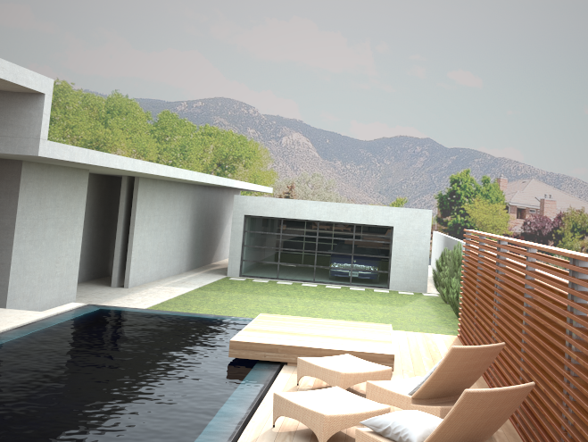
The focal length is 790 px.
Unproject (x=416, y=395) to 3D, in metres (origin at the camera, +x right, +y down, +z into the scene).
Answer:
(1.11, 1.56, 7.27)

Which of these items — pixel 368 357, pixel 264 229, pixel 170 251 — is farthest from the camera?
pixel 264 229

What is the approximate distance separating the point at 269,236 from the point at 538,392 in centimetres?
2093

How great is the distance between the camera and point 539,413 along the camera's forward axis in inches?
262

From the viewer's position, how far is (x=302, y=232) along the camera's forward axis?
89.5 ft

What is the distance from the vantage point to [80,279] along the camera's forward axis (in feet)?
72.8

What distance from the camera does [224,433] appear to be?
687cm

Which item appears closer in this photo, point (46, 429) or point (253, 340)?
point (46, 429)

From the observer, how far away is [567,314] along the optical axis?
5.77 meters

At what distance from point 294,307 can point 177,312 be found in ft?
23.0

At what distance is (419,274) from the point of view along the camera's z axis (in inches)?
1052

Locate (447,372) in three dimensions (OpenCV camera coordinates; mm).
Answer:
(1370, 1341, 7142)

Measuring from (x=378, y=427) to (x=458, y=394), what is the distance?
6.09 ft

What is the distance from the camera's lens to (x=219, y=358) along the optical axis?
9.98 metres

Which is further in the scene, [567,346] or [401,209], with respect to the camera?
[401,209]

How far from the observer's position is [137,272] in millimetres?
22330

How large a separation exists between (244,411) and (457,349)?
2.09 metres

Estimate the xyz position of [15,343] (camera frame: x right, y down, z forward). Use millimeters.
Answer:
(-3391, 1470, 10070)

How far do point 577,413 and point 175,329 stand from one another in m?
7.48

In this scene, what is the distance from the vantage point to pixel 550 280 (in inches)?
252

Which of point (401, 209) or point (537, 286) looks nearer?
point (537, 286)

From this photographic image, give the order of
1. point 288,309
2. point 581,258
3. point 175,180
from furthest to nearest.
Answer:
1. point 175,180
2. point 288,309
3. point 581,258

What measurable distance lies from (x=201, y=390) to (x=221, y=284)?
1645cm
